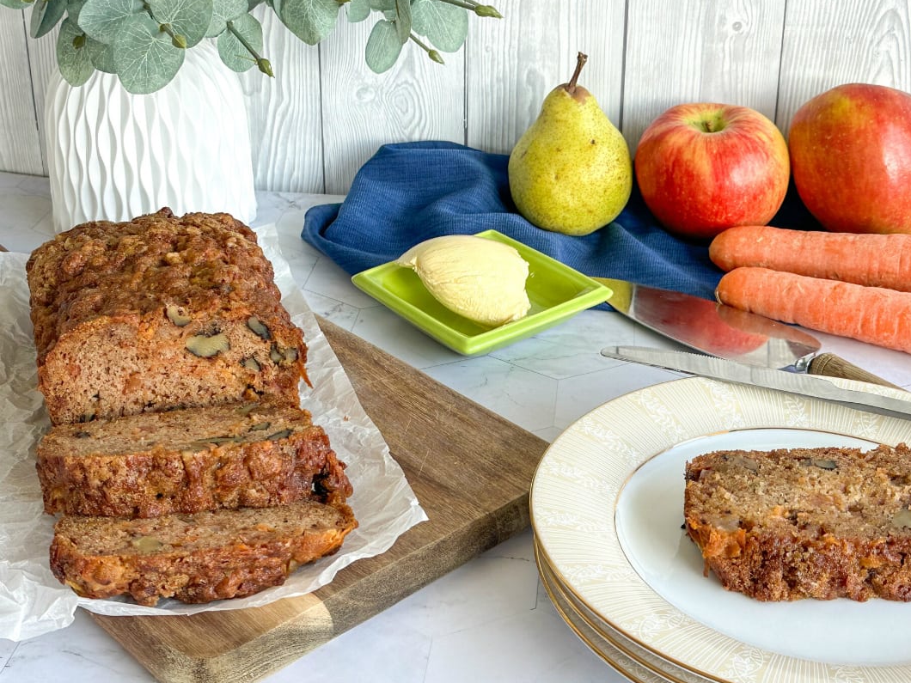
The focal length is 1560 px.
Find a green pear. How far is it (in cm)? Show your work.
Position in the image: (571, 164)
Edges: (568, 234), (578, 53)
Apparent size = √((578 − 568)² + (234 − 53)²) = 181 px
Physical size ≈ 8.8 cm
Depth = focal length × physical size ÷ apparent size = 1560 × 8.8 ÷ 181 = 75.8 cm
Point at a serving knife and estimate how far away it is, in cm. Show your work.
Position in the image: (728, 332)
Edges: (594, 278), (893, 384)
Apparent size = √((893 − 594)² + (384 − 278)²) = 317 px
Physical size ≈ 14.0 cm
Depth = focal length × physical size ÷ apparent size = 1560 × 14.0 ÷ 317 = 68.9 cm
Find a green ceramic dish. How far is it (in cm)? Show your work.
Position in the image: (470, 335)
Edges: (359, 288), (610, 294)
Apparent size = √((610 − 359)² + (294 − 288)²) = 251 px
Physical size ≈ 11.2 cm
Depth = focal length × physical size ÷ apparent size = 1560 × 11.2 ÷ 251 = 69.6 cm
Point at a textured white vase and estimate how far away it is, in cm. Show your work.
Position in the image: (149, 144)
Edges: (46, 157), (248, 134)
Apparent size = √((248 − 46)² + (157 − 134)²) = 203 px
Physical size ≈ 9.3 cm
Depth = focal length × physical size ÷ apparent size = 1560 × 9.3 ÷ 203 = 71.5 cm
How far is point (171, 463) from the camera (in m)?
0.543
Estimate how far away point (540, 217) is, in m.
0.767
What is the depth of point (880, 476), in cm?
54.0
